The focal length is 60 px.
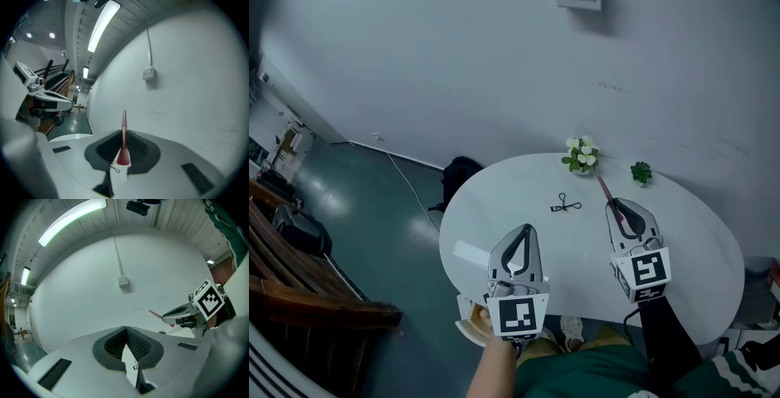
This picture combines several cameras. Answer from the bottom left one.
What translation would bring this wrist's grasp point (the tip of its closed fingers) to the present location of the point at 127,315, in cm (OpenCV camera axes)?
(0.6, 10.7, 39.1)

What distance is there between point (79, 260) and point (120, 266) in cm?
64.4

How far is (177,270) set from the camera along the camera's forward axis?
534mm

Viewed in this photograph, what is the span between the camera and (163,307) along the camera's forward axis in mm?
488

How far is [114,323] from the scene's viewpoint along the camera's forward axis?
1.635 ft

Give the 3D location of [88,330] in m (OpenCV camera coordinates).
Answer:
(-0.374, 0.332, 0.504)

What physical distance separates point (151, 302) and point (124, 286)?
0.900 feet

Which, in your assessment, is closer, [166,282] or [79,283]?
[166,282]

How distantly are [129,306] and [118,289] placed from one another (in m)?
0.186

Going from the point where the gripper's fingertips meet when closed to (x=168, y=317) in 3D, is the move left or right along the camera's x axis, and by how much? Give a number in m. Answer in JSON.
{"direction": "right", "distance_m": 0.136}

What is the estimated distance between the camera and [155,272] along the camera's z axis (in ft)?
1.779

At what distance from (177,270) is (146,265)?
15.51 inches

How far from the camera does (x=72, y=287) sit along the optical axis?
589mm

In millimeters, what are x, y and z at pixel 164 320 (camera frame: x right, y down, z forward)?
(141, 85, 184)

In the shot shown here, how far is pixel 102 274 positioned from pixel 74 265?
0.577 m

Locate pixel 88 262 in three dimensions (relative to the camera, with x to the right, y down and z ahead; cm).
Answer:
(-47.2, -45.8, 62.5)

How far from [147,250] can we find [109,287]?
640 mm

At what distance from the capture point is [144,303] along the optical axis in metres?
0.508

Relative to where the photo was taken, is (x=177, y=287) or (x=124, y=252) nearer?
(x=177, y=287)

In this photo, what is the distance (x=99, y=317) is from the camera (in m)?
0.516

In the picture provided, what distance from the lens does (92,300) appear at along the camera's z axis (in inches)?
21.44

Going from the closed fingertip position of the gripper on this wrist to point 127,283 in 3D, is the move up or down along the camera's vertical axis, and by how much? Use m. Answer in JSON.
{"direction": "up", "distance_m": 0.173}

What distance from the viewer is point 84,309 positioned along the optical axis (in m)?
0.538

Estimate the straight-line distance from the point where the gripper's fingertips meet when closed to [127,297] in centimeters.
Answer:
41.8
